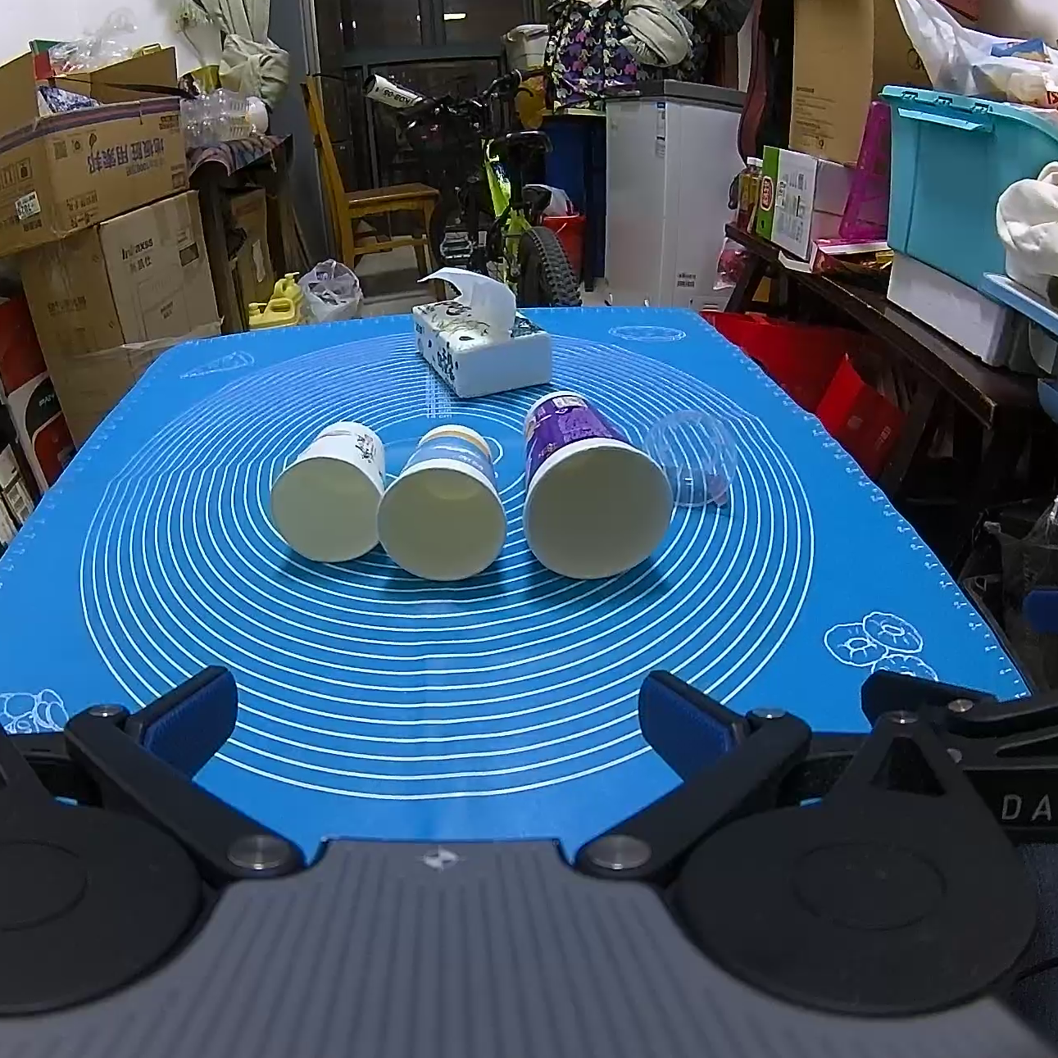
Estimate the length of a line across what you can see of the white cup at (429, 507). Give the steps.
Physical span ≈ 6.5 cm
Opposite edges: (378, 518), (497, 493)
Span in the image = sqrt((497 - 378)^2 + (518 - 493)^2) = 122 px
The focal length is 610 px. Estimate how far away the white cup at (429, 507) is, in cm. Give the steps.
Depth = focal length * physical span / span in the image = 610 * 6.5 / 122 = 32.5 cm
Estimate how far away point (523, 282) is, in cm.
107.2
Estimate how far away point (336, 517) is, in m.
0.345
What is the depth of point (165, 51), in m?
0.974
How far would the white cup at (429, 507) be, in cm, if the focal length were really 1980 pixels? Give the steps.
Depth = focal length * physical span / span in the image = 1980 * 6.5 / 122 = 105.5 cm
